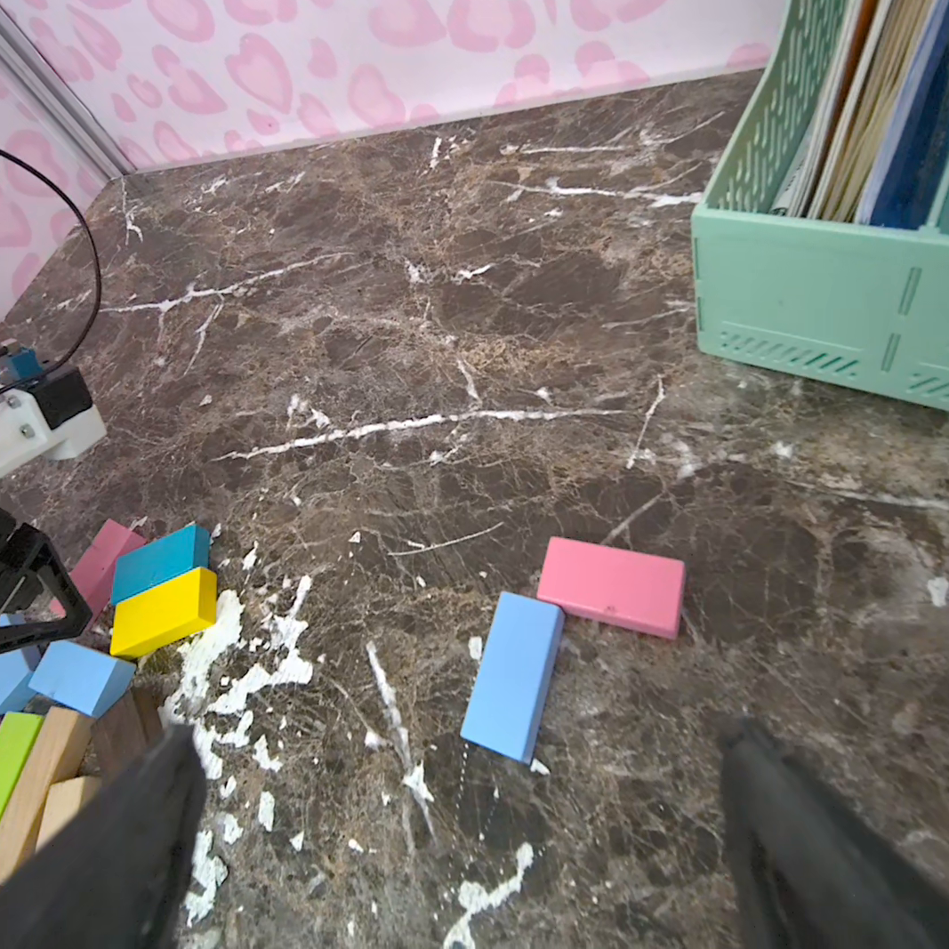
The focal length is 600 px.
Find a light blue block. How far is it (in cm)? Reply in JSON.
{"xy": [81, 679], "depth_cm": 34.2}
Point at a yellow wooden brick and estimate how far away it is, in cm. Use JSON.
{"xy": [170, 609], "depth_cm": 34.5}
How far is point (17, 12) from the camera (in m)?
0.641
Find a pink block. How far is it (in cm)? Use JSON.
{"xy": [620, 587], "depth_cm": 26.1}
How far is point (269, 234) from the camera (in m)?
0.547
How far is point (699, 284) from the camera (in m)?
0.285
